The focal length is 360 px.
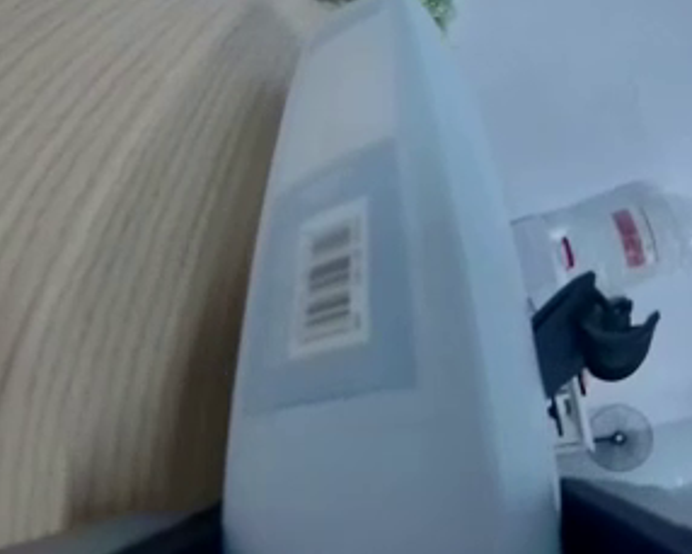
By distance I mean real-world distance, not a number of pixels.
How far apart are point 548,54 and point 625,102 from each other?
0.30m

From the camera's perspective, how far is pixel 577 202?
113.9 cm

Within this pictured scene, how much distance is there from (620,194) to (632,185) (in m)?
0.06

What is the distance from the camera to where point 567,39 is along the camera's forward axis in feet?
2.28

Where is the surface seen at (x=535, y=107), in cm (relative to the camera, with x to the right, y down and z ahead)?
(49.1, -46.3, 85.8)

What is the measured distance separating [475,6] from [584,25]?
26.8cm

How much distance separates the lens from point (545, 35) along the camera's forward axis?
0.70 meters

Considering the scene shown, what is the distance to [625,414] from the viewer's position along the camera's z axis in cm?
373.5

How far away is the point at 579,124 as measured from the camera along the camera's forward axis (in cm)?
88.7

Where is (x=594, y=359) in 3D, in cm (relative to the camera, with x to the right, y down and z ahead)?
(57.1, 18.3, 71.4)

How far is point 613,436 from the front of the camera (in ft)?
12.41

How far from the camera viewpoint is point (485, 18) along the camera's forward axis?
0.68 meters

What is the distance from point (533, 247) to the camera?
3.853ft

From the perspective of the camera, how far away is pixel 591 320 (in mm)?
656

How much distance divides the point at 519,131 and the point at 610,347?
63.2 cm

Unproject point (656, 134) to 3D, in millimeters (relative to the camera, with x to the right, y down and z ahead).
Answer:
(937, -471, 867)

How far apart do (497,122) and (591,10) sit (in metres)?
0.36

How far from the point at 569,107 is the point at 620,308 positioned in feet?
1.88
